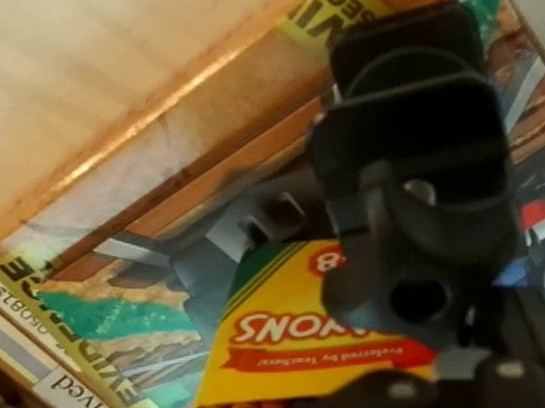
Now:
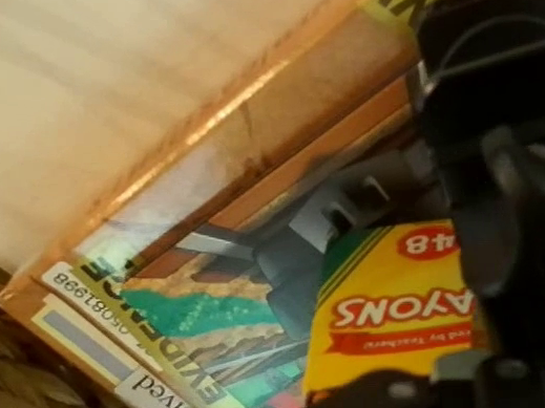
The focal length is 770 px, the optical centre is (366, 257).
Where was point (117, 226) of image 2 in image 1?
[35, 228]
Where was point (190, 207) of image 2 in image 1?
[109, 212]
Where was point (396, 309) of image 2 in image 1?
[296, 327]
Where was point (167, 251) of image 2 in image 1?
[85, 255]
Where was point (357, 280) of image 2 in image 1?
[263, 295]
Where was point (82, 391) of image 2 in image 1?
[2, 388]
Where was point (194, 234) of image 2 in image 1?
[111, 240]
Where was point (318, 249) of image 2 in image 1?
[234, 260]
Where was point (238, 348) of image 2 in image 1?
[156, 353]
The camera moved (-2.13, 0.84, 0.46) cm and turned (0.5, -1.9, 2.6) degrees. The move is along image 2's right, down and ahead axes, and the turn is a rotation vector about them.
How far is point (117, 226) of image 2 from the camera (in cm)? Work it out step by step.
Match in image 1: (35, 228)
Lens distortion: small
Without the rotation = (35, 228) rotated by (-0.5, 1.9, -2.6) degrees = (64, 249)
Disparity in x = 64 - 117 = -53 px
Pixels from centre = 64 - 366 = -302 px
Depth = (focal length * move right - pixels from centre * move ahead) / disparity = (770 * (-2.13) - (-302) * 0.46) / (-53) = (-1640.1 - (-138.92)) / (-53) = -1501.18 / (-53) = 28.3 cm
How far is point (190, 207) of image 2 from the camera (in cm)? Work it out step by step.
Match in image 1: (109, 212)
Lens distortion: small
Without the rotation = (109, 212) rotated by (-0.5, 1.9, -2.6) degrees = (136, 230)
Disparity in x = 136 - 190 = -54 px
Pixels from centre = 136 - 366 = -230 px
Depth = (focal length * move right - pixels from centre * move ahead) / disparity = (770 * (-2.13) - (-230) * 0.46) / (-54) = (-1640.1 - (-105.8)) / (-54) = -1534.3 / (-54) = 28.4 cm
